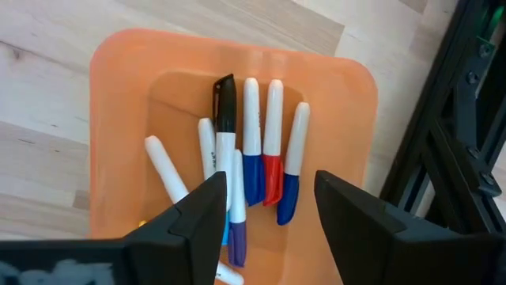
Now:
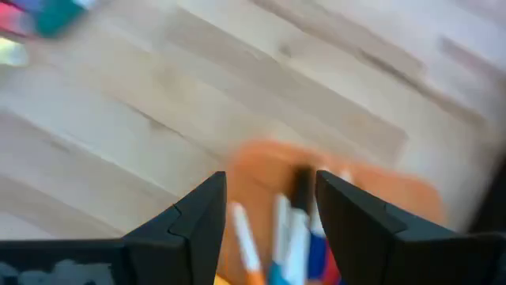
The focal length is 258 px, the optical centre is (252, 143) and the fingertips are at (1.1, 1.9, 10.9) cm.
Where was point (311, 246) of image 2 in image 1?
[245, 169]
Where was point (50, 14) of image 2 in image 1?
out of view
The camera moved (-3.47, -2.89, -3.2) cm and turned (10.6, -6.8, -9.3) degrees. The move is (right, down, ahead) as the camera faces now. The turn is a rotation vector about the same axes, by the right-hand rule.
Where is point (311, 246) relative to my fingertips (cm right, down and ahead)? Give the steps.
In image 1: (245, 169)
Lens distortion: small
With the camera's turn undone = (245, 169) rotated by (-10.6, 6.8, 9.3) degrees = (268, 220)
Parallax in x = 268 - 311 = -43 px
Pixels from centre = 268 - 252 = 16 px
Depth = (focal length * move right - pixels from centre * move ahead) / parallax = (258 * (-3.47) - 16 * (-3.2)) / (-43) = (-895.26 - (-51.2)) / (-43) = -844.06 / (-43) = 19.6 cm
Right of the camera = (x - centre x) * depth / focal length = (311 - 252) * 19.6 / 258 = 4.5 cm
Down from the camera = (y - centre y) * depth / focal length = (246 - 143) * 19.6 / 258 = 7.8 cm
From the fingertips = (right, down, depth) - fingertips = (4.5, 7.8, 19.6) - (1.1, 1.9, 10.9) = (3.4, 5.9, 8.7) cm
If I closed now, would that point be between the fingertips? no
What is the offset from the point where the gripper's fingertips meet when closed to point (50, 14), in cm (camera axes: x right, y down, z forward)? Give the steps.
In image 1: out of view, so can't triangulate
Depth by eye: about 18.6 cm
Right of the camera: about -14.8 cm
Down from the camera: about -9.4 cm
From the fingertips = (right, down, depth) - fingertips = (-14.8, -9.4, 18.6) - (1.1, 1.9, 10.9) = (-15.9, -11.3, 7.7) cm
If I closed now, would that point be between the fingertips? no
